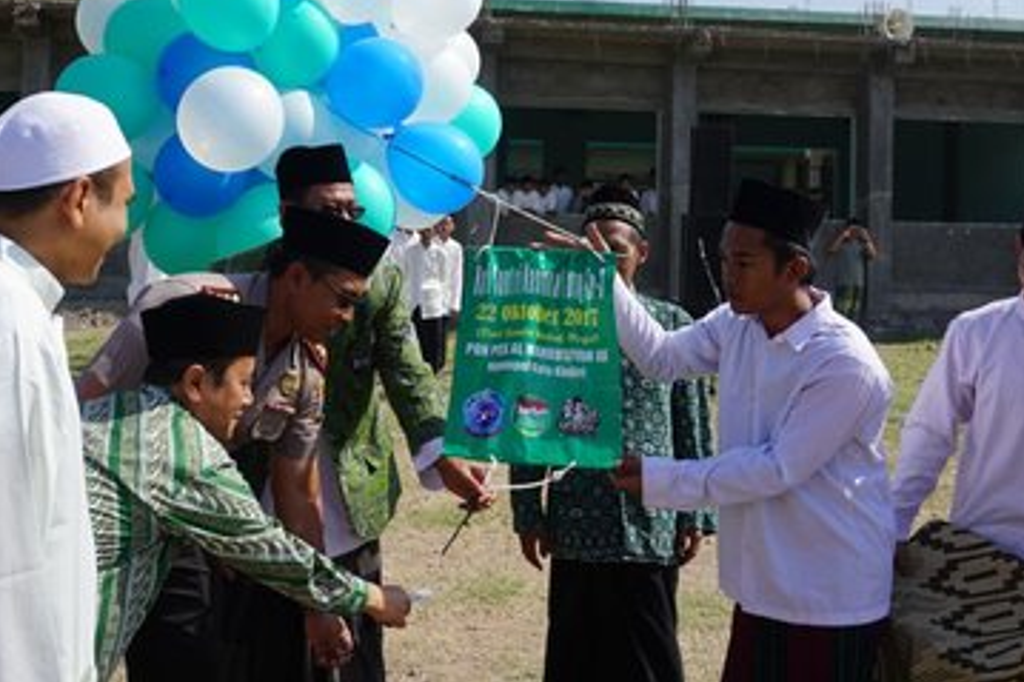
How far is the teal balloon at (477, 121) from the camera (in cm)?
574.2
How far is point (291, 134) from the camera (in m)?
4.844
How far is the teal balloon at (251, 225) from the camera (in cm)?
477.7
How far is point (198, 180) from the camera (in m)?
4.832
